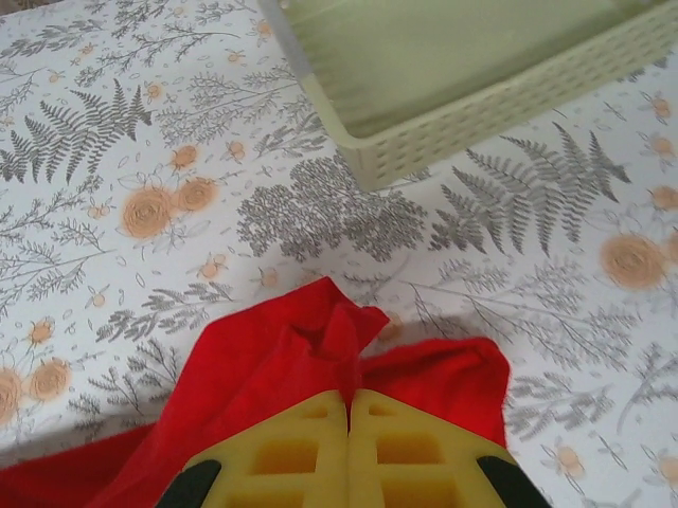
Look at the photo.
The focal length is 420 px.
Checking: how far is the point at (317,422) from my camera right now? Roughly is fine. Around 75 mm.
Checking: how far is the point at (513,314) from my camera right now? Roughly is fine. Around 281 mm.
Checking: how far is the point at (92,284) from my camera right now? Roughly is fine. Around 320 mm.
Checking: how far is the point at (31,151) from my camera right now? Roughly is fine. Around 368 mm.
